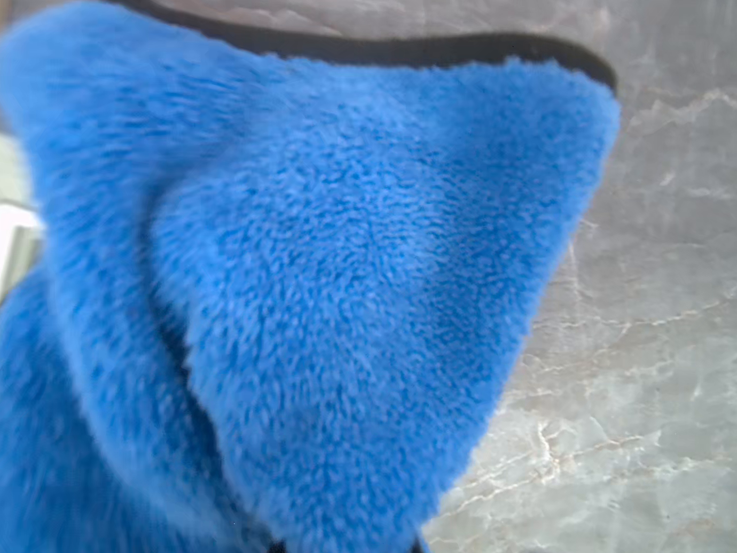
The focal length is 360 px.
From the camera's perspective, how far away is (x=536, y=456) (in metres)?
0.149

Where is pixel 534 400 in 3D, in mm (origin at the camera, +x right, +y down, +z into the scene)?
(63, 45, 146)

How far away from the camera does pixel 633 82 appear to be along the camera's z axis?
0.463 feet

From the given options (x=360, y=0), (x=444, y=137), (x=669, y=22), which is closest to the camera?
(x=444, y=137)

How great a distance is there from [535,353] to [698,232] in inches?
3.04

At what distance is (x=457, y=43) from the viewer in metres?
0.127

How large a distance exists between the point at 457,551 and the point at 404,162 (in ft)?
0.466

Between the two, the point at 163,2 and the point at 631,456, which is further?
the point at 631,456

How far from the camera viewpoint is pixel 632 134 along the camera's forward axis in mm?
143

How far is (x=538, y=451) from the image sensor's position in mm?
149

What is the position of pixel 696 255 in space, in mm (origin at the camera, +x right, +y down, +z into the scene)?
(126, -8, 152)

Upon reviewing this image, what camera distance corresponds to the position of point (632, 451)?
0.512 ft

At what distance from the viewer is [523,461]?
0.148 m

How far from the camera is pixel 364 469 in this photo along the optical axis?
0.224 feet

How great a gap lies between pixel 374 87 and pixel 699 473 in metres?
0.193

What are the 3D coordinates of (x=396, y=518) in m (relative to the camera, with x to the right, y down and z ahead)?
(0.005, 0.043, 0.070)

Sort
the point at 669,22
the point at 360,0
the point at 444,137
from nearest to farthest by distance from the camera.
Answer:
1. the point at 444,137
2. the point at 360,0
3. the point at 669,22

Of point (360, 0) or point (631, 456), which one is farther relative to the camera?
point (631, 456)

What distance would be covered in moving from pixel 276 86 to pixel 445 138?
4.6 cm

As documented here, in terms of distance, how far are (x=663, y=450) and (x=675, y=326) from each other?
0.157ft

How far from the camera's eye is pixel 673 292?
15.2cm

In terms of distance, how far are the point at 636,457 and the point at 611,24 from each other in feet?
0.509
